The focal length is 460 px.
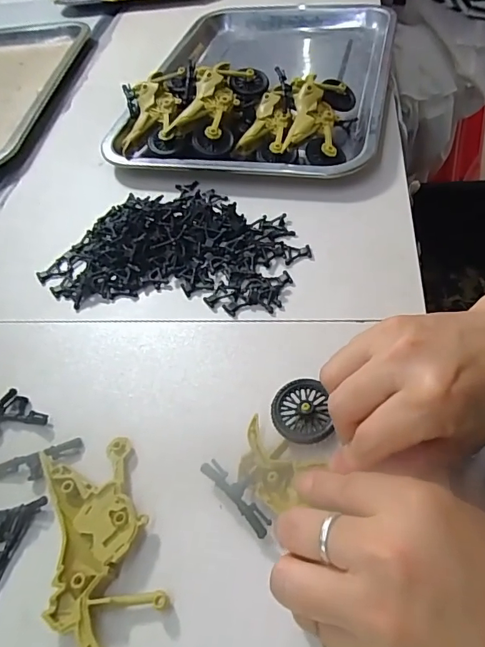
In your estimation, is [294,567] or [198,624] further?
[198,624]

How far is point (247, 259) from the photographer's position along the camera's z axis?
346 millimetres

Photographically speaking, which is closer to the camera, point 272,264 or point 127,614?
point 127,614

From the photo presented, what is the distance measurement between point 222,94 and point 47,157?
209 millimetres

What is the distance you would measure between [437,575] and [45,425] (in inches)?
9.35

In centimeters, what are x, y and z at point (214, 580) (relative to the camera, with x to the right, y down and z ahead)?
(-1.2, 12.4, 23.2)

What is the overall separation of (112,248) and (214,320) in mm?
107

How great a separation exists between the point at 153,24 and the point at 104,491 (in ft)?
2.352

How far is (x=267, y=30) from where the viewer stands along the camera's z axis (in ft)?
1.958

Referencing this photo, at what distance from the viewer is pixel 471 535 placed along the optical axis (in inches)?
6.29

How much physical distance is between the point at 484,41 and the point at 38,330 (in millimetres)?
961

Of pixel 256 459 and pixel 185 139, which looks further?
pixel 185 139

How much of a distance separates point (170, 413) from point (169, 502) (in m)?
0.054

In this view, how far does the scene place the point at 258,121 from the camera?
0.421 metres

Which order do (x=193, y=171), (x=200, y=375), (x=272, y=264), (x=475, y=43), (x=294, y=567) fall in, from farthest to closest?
(x=475, y=43) > (x=193, y=171) > (x=272, y=264) > (x=200, y=375) > (x=294, y=567)

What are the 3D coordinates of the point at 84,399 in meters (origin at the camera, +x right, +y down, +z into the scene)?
(-0.099, 0.047, 0.308)

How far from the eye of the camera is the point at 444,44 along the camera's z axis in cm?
86.6

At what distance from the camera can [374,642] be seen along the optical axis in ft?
0.524

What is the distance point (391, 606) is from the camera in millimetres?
155

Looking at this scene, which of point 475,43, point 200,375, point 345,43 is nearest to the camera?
point 200,375

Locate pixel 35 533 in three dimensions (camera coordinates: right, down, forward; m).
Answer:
(-0.108, 0.110, 0.264)

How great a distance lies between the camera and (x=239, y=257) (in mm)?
348

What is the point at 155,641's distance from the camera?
0.222m
